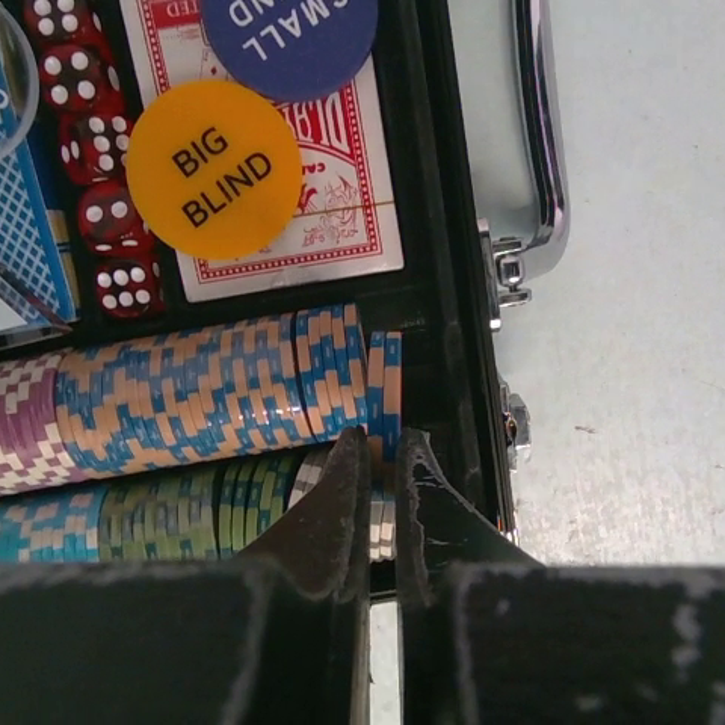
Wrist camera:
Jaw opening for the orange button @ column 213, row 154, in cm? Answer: 4.8 centimetres wide.
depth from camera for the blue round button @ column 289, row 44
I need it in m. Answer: Around 0.174 metres.
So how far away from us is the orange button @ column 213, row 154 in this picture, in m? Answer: That's 0.179 metres.
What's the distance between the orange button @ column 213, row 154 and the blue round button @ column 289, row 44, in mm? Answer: Estimated: 36 millimetres.
